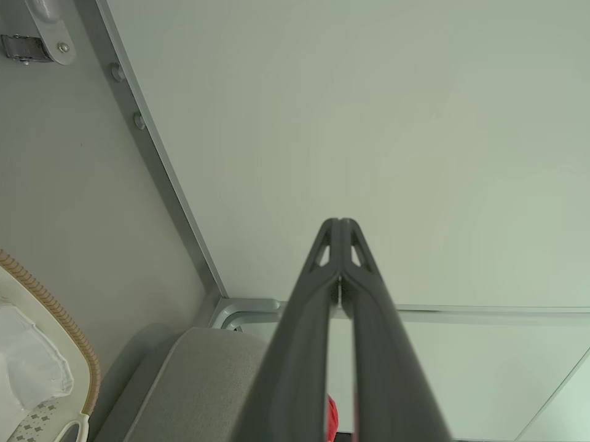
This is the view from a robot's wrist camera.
depth to the spot at (553, 388):
0.946 metres
real distance the spot at (116, 421) to the spot at (163, 226):
0.414 metres
d(the spot at (471, 193), the spot at (392, 55)):
0.319 metres
depth reading for the spot at (471, 193):
0.576 metres
the spot at (29, 380) distance to camera:
0.418 metres
distance from camera to the spot at (163, 226):
0.792 metres
farther of the spot at (116, 421) and the spot at (392, 55):
the spot at (116, 421)
distance between the spot at (553, 388) and the spot at (29, 380):
1.431 metres
